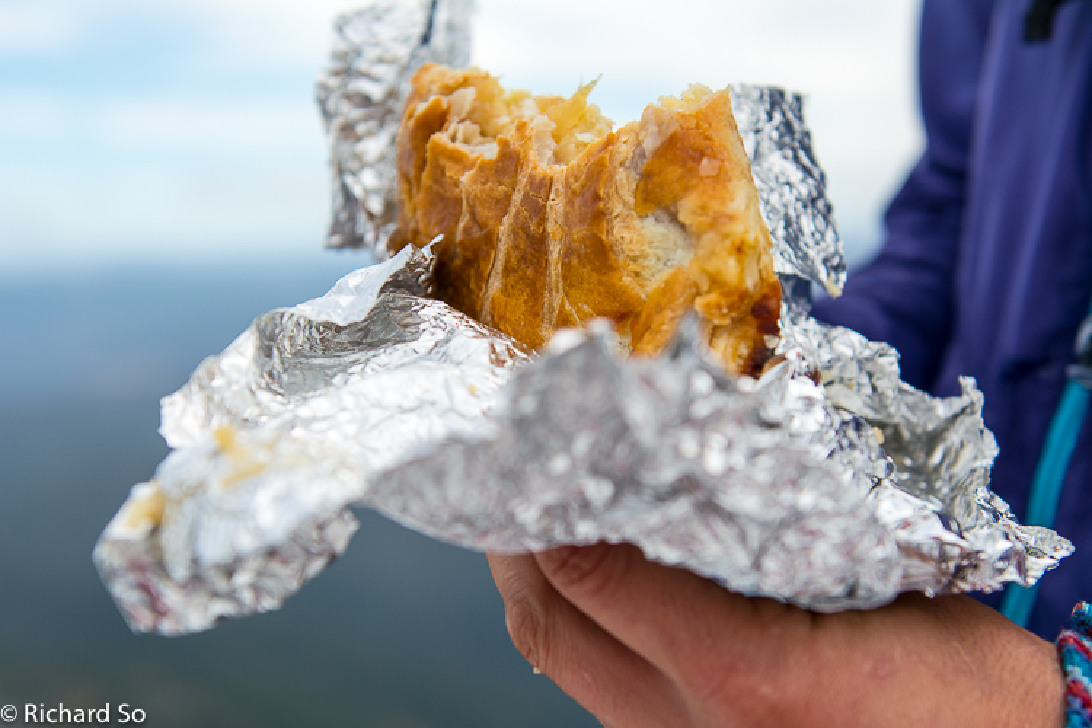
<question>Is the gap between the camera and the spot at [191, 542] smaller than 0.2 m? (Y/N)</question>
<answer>Y</answer>
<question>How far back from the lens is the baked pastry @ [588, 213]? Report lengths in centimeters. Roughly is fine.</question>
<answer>Around 21 cm.</answer>
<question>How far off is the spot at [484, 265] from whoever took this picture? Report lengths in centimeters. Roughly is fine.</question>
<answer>Depth: 26 cm.</answer>
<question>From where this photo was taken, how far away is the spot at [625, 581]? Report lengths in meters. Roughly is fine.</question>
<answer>About 0.20 m.</answer>
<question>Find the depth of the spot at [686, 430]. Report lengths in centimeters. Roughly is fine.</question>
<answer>14 cm.</answer>
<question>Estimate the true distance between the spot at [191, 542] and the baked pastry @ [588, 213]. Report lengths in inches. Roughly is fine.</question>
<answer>roughly 5 in</answer>
